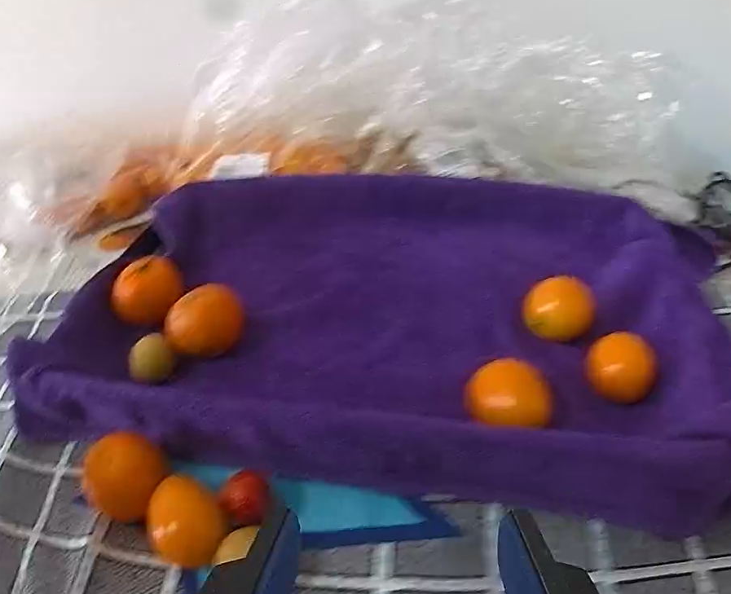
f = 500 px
Which is nearer to the camera, would you say: the surface at column 67, row 81 or the surface at column 487, row 505? The surface at column 487, row 505.
Can you tell how far the surface at column 166, row 354 is from the camera? 24.3 centimeters.
Is the surface at column 119, row 251 nearer to the camera than the surface at column 566, row 499, or the other way round? The surface at column 566, row 499.
Camera-to-surface at column 144, row 116 range? 47.9 centimeters.
How much is the distance from the surface at column 119, row 251 to the surface at column 166, row 354? 18.5 centimeters.
What distance is the surface at column 611, row 232 from the camera at? 29.8 centimeters.
